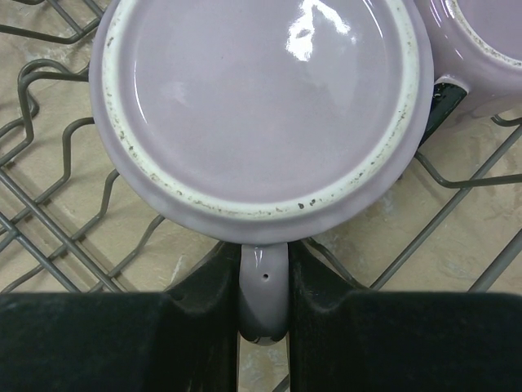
1. The paler mauve mug near x=259, y=120 within 16 cm of the fingers' ends? Write 1 for yes and 0 for no.
1
